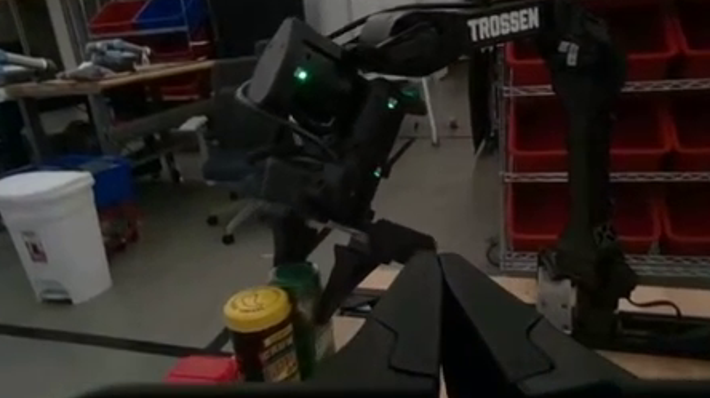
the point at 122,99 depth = 357.5 centimetres
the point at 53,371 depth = 212.3 centimetres
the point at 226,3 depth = 444.2 centimetres
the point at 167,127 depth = 345.3 centimetres
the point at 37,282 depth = 262.7 centimetres
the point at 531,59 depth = 175.1 centimetres
